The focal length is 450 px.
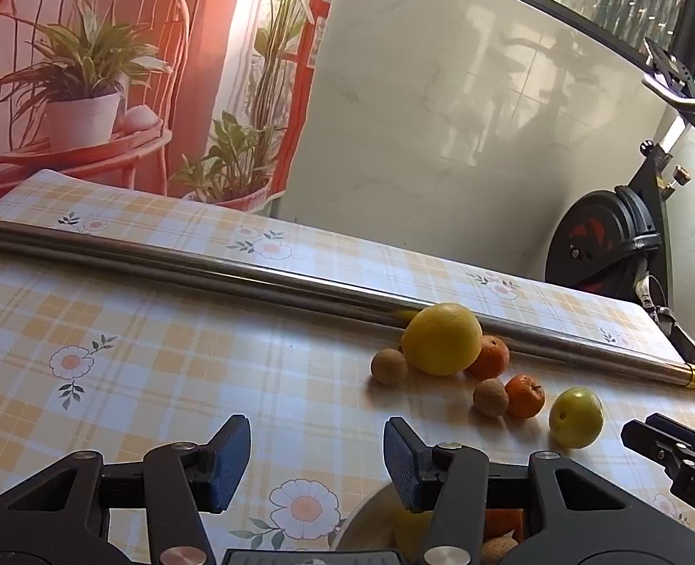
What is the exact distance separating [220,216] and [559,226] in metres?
1.338

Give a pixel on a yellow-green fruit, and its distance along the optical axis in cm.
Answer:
(574, 417), 30.2 cm

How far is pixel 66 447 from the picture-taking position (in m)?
0.204

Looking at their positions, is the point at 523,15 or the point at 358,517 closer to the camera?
the point at 358,517

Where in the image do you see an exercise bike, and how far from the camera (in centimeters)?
(610, 238), 117.9 centimeters

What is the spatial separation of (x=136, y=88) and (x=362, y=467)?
69.3 cm

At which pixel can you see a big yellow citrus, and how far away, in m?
(443, 337), 0.325 m

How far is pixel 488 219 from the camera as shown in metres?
1.567

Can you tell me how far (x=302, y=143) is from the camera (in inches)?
53.99

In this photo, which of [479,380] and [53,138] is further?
[53,138]

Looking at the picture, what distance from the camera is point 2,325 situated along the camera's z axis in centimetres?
25.4

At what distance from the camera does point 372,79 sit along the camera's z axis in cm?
128.4

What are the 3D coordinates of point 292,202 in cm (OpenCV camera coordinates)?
(-18.1, -26.6, 146.7)

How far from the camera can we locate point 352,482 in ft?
0.809

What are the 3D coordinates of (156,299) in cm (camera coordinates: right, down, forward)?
(-15.0, 1.1, 33.0)

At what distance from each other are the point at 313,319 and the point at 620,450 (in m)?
0.302

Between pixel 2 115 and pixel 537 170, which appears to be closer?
pixel 2 115

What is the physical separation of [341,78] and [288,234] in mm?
981

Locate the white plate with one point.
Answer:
(365,520)

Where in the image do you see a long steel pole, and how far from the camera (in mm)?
[202,269], 344 mm

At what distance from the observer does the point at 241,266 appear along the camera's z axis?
352mm

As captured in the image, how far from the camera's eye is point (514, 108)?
1356 millimetres
